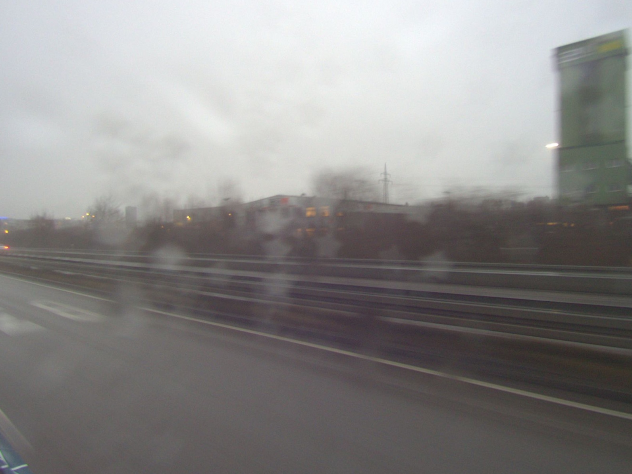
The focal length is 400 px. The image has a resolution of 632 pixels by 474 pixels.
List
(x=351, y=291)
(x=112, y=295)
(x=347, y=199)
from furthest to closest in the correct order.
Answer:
(x=347, y=199) → (x=112, y=295) → (x=351, y=291)

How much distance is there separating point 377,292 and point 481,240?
13667 mm

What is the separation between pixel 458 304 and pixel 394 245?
18644 mm

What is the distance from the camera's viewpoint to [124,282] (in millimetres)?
12509

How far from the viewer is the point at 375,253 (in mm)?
23381

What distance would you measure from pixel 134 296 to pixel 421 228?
1478cm

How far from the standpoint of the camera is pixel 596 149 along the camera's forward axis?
2034 inches

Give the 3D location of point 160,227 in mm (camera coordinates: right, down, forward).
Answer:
(-17417, -1046, 43831)

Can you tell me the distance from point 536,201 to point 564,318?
819 inches

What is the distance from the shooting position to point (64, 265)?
17.1 metres

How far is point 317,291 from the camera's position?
7452mm

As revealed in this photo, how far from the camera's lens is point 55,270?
639 inches

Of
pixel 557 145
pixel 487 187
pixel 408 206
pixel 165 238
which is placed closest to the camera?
pixel 487 187

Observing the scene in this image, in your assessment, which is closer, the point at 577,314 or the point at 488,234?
the point at 577,314

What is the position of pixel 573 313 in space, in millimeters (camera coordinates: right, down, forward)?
(3140, 902, 4968)

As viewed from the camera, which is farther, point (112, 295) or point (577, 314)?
point (112, 295)

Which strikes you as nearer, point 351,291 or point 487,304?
point 487,304

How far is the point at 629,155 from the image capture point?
49.7 metres

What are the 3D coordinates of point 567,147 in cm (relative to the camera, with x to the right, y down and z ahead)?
(3327, -1159, 5382)

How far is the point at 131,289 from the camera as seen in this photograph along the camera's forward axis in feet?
42.0

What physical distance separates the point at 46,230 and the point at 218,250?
54.2 metres

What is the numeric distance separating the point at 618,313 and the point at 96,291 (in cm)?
1326

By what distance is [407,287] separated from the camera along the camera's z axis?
6563 millimetres
